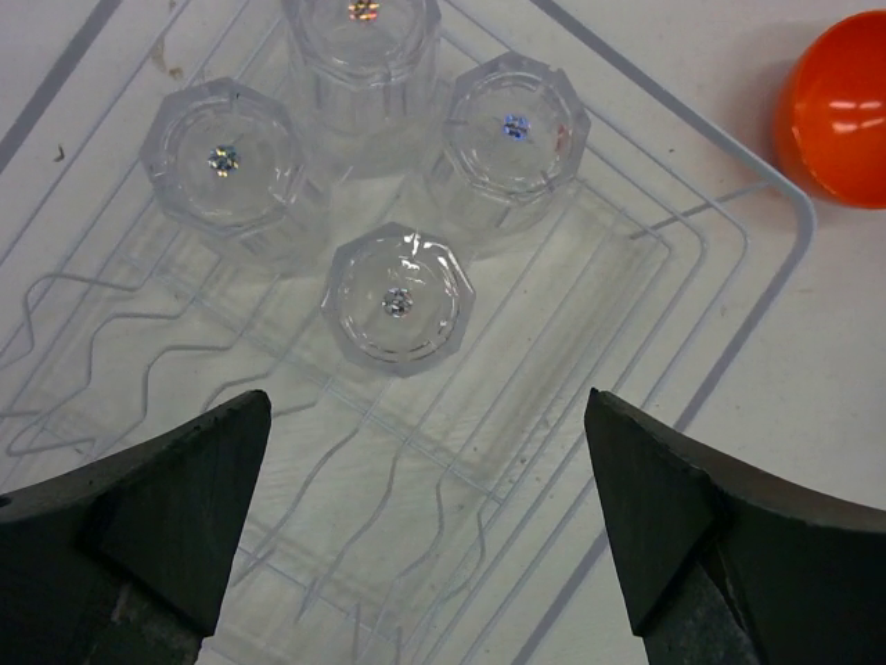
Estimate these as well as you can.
How far does the hand have to reach forward to get level with the dish rack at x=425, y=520? Looks like 64 mm.
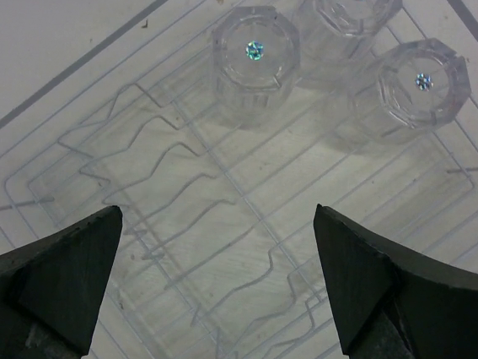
How far does the hand have to reach forward to get level with the dish rack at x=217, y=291? Looks like 59 mm.
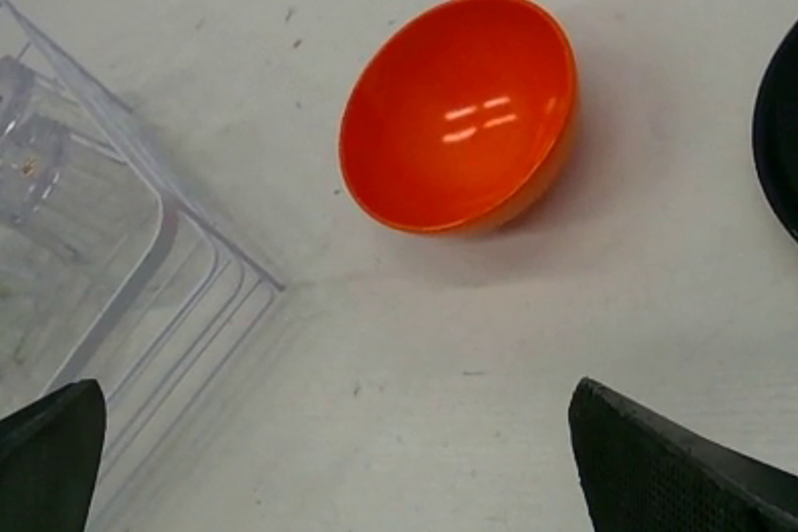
How far does the hand have to reach forward to get level with the dish rack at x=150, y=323? Looks like 212 mm.
